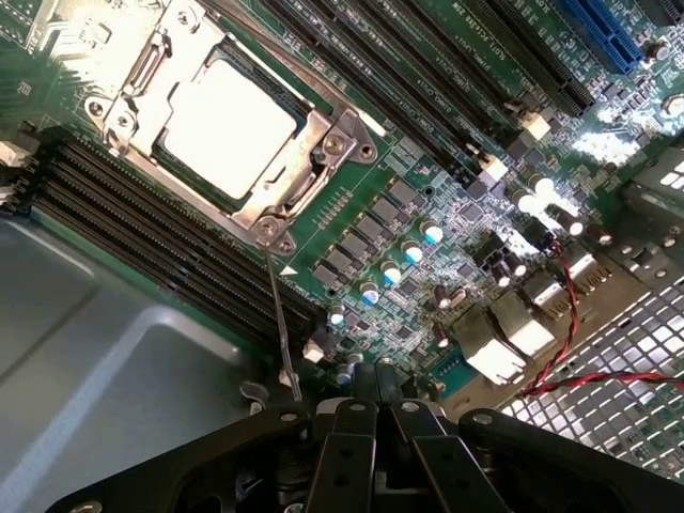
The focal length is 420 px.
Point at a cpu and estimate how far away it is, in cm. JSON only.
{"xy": [228, 125], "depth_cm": 16.3}
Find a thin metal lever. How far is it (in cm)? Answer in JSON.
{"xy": [280, 322], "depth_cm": 19.4}
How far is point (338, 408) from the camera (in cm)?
11.0
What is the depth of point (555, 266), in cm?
19.4
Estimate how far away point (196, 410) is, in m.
0.181
